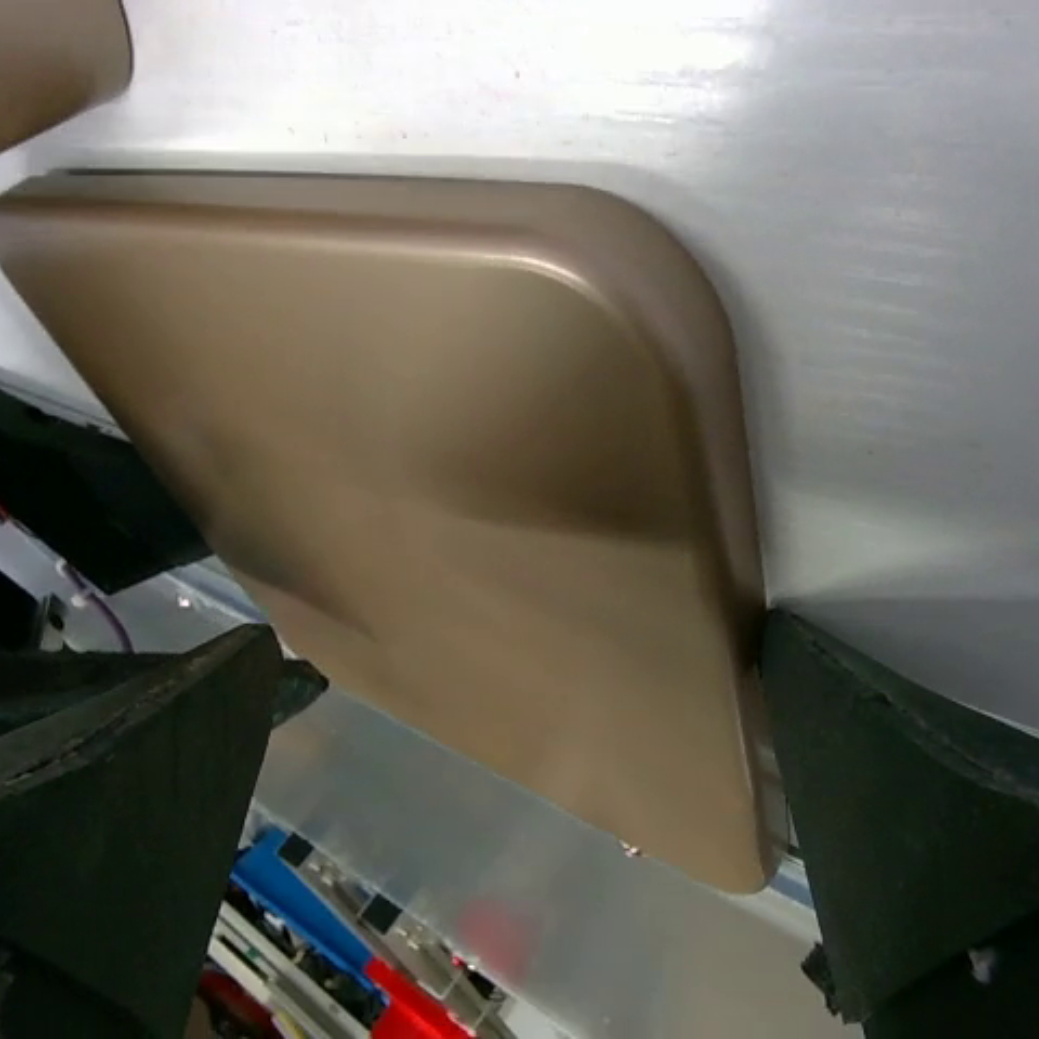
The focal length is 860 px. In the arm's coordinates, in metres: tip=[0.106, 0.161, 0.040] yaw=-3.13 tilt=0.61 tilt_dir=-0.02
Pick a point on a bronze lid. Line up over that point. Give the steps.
Bronze lid: pixel (438, 498)
Spot straight below the gripper: (554, 595)
Error right in the image ≈ -0.024 m
Error up in the image ≈ 0.013 m
Image right, in the arm's axes = (cos(yaw), sin(yaw)) = (cos(-3.13), sin(-3.13)) = (-1.000, -0.012)
Image up, in the arm's axes = (-sin(yaw), cos(yaw)) = (0.012, -1.000)
Move = error right * image right + error up * image up = -0.024 * (-1.000, -0.012) + 0.013 * (0.012, -1.000) = (0.024, -0.013) m
Target = tip + move = (0.106, 0.161) + (0.024, -0.013) = (0.130, 0.148) m
Distance to move = sqrt(0.024^2 + (-0.013)^2) = 0.027 m
Lined up to begin with (within 0.02 m)? 0.027 >= 0.02, so no
